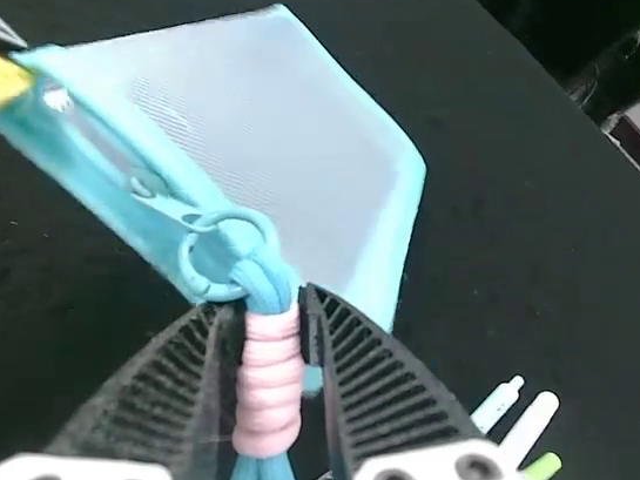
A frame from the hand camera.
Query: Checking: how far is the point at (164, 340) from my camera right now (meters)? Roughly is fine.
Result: roughly 0.10m
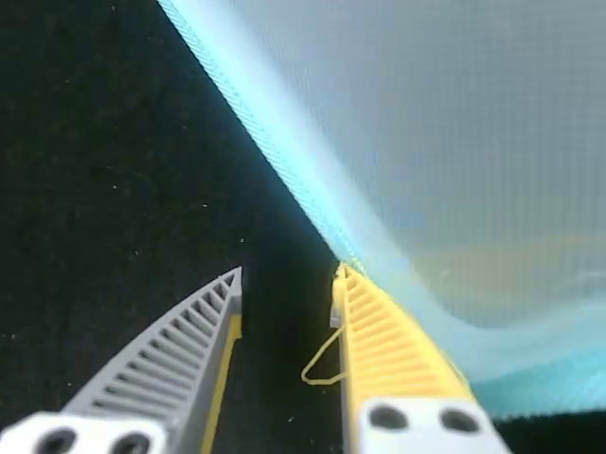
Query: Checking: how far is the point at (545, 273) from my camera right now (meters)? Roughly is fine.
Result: roughly 0.15m
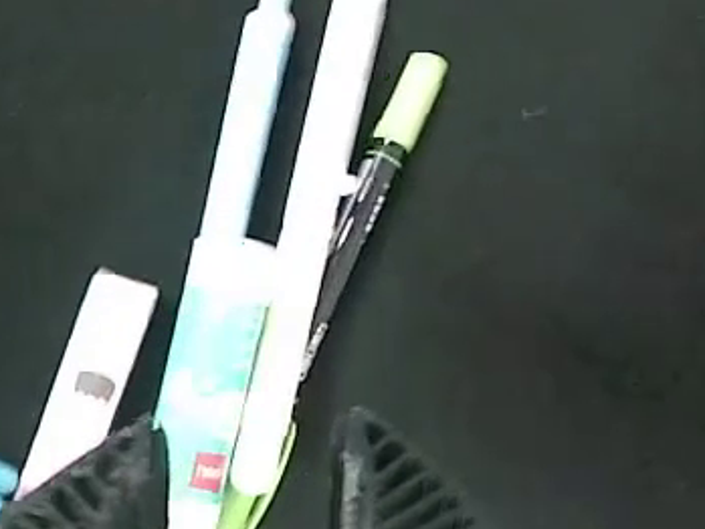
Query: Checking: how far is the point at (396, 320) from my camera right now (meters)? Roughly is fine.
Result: roughly 0.24m
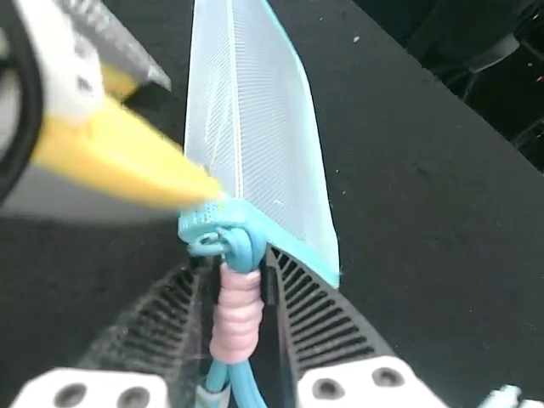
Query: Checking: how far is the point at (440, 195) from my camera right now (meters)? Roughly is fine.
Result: roughly 0.31m
